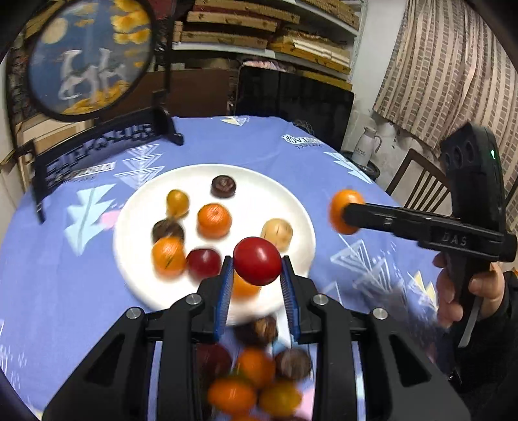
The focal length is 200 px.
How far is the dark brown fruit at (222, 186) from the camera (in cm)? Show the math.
True size ≈ 3.8 cm
Edge pixels: (211, 186), (235, 186)
Size in the image = 235 − 211 = 24 px
Depth = focal length × true size / size in the image = 200 × 3.8 / 24 = 31.7 cm
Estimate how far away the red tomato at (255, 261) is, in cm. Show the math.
True size ≈ 2.7 cm
Edge pixels: (241, 276), (273, 244)
Size in the image = √((273 − 241)² + (276 − 244)²) = 45 px
Depth = focal length × true size / size in the image = 200 × 2.7 / 45 = 12.0 cm
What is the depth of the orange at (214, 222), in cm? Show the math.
True size ≈ 4.5 cm
Edge pixels: (214, 203), (214, 238)
Size in the image = 238 − 203 = 35 px
Depth = focal length × true size / size in the image = 200 × 4.5 / 35 = 25.7 cm
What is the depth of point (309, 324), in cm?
6.8
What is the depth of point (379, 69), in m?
1.045
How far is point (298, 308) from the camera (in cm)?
7.5
